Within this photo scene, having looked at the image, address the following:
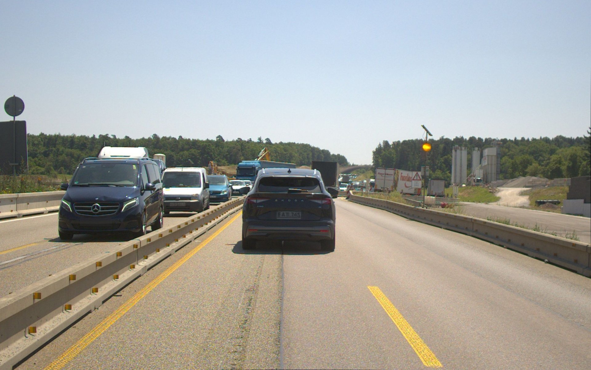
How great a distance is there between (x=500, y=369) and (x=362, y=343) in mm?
1523

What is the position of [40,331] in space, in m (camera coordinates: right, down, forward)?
(-2.09, 1.23, 8.73)

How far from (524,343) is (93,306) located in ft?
14.5

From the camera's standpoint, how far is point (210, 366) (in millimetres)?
8222

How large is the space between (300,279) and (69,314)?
17.8 feet

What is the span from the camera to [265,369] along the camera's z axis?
8.13 m

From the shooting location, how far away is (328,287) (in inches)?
555

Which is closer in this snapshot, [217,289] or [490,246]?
[217,289]

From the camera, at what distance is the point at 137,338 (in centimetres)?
961

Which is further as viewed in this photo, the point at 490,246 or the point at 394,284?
the point at 490,246

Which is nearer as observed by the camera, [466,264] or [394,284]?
[394,284]

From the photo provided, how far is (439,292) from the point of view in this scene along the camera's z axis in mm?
13873

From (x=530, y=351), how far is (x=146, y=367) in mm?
3365

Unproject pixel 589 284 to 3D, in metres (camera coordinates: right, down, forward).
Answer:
(4.53, 1.56, 16.10)

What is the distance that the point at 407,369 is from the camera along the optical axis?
825 cm

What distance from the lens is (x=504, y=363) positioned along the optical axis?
865cm

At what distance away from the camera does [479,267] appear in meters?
17.9

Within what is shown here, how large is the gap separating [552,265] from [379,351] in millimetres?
11354

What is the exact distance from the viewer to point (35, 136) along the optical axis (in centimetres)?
3976

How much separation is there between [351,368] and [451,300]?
4956 mm

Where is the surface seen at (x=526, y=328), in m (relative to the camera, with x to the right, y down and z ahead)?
(2.36, 1.48, 10.69)

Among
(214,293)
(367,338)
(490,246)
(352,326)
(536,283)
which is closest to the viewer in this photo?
(367,338)

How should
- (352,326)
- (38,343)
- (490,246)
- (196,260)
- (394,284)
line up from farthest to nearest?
1. (490,246)
2. (196,260)
3. (394,284)
4. (352,326)
5. (38,343)
